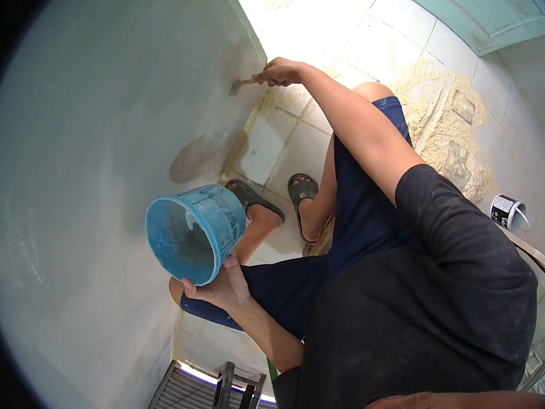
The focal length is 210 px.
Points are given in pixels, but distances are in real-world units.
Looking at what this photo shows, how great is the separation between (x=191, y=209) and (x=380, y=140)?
0.286 meters

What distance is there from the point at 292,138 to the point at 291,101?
0.472 ft

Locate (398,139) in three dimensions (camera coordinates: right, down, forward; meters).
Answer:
(0.182, -0.097, 0.257)

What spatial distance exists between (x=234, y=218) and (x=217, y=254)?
8.2 cm

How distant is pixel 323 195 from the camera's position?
0.569 m

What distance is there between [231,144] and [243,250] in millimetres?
411

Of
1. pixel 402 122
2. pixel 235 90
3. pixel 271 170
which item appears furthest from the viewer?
pixel 271 170

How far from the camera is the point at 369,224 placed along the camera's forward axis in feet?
1.237

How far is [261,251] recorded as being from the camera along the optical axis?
92.2 cm

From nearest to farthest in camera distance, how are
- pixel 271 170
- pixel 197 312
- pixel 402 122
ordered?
1. pixel 402 122
2. pixel 197 312
3. pixel 271 170

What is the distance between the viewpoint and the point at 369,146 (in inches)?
11.23

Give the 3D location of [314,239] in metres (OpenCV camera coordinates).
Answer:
(0.134, 0.112, 0.653)

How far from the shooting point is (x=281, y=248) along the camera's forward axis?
892 millimetres

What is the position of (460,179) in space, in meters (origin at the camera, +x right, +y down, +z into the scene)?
(0.812, -0.114, 0.638)

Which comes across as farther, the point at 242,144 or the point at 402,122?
the point at 242,144

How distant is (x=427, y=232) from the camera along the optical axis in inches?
7.29

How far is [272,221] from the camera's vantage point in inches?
30.40

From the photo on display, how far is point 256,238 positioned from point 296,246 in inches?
10.87

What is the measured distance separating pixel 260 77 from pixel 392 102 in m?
0.322

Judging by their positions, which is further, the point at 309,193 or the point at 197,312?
the point at 309,193

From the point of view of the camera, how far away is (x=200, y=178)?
2.183 feet

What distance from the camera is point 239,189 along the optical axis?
2.657 ft
